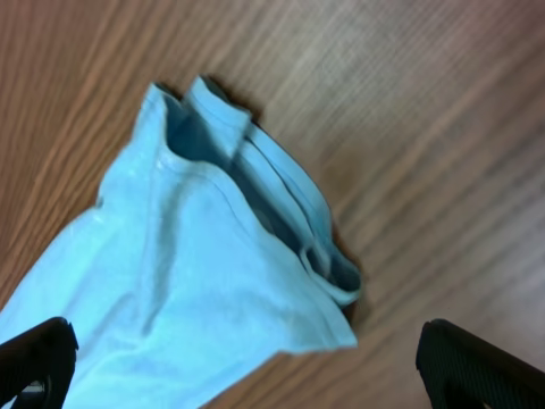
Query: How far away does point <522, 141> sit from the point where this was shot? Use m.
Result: 0.151 m
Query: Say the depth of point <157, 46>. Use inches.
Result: 7.5 in
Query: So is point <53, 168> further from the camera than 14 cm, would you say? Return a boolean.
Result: true
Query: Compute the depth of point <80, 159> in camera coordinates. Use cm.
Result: 23.4 cm
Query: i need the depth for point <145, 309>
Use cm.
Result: 23.1 cm
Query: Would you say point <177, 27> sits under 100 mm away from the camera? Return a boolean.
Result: false
